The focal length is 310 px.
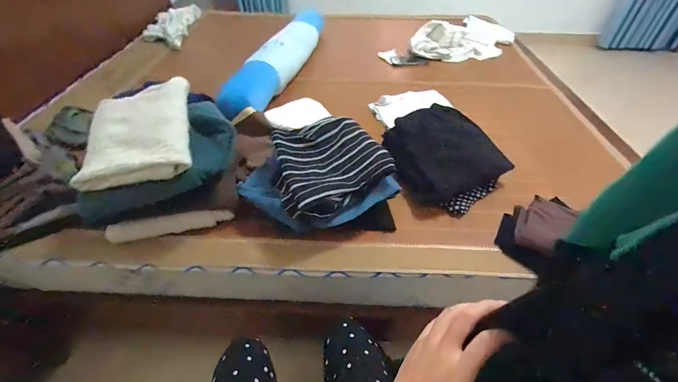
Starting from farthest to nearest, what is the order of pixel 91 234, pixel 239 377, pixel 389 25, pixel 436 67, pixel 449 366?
pixel 389 25 → pixel 436 67 → pixel 91 234 → pixel 239 377 → pixel 449 366

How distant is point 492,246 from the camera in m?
0.725

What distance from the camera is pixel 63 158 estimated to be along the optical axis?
2.717ft

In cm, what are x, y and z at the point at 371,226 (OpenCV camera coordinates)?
(7.8, 8.7, 74.9)

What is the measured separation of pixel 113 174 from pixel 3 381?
53.3 cm

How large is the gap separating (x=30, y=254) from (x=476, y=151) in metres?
1.113

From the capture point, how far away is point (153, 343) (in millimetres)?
853

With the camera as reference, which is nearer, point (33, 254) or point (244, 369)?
point (244, 369)

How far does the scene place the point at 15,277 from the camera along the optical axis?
0.686 m

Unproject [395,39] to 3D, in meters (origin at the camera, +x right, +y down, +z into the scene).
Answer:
(0.304, -0.811, 1.661)

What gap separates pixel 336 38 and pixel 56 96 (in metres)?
1.206

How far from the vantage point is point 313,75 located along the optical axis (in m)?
1.281

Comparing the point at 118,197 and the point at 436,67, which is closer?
the point at 118,197

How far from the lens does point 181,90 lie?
663 millimetres

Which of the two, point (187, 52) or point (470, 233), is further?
point (187, 52)

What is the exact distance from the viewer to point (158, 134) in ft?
2.131

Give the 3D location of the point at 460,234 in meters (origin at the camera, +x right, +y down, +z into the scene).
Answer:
(0.296, 0.107, 0.756)

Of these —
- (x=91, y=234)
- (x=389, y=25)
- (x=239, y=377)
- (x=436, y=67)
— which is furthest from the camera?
(x=389, y=25)

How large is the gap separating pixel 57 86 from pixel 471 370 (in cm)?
155.7

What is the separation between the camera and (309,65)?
1.346 meters

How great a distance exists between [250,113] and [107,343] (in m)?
0.732

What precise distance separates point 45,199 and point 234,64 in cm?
118.6

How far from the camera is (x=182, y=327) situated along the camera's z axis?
0.886m
